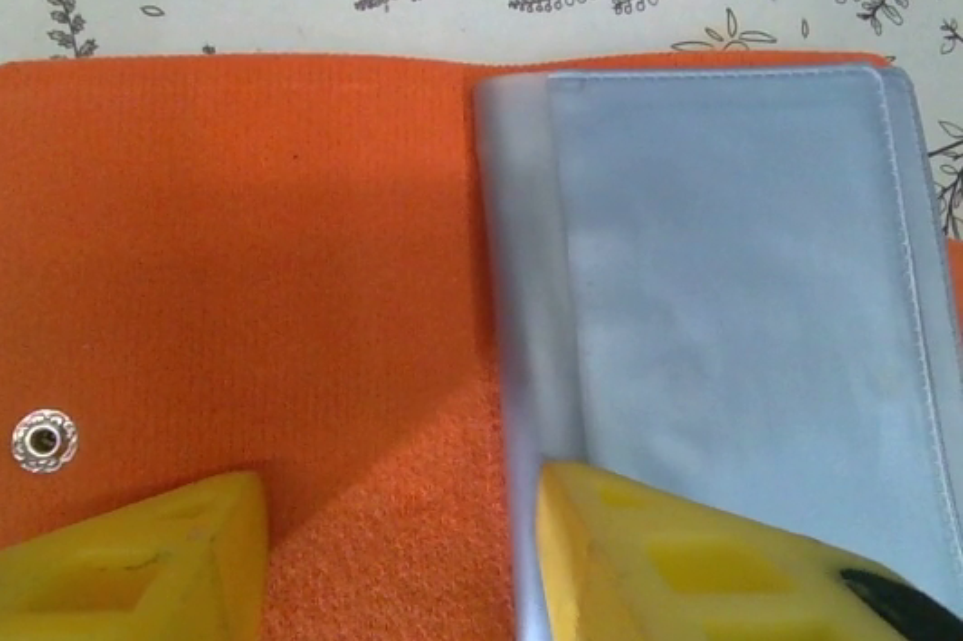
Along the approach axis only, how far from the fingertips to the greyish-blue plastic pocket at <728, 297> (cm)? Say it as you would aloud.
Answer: two centimetres
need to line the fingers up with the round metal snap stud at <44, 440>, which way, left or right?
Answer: left
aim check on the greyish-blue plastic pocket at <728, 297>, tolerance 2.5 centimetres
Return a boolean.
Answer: false
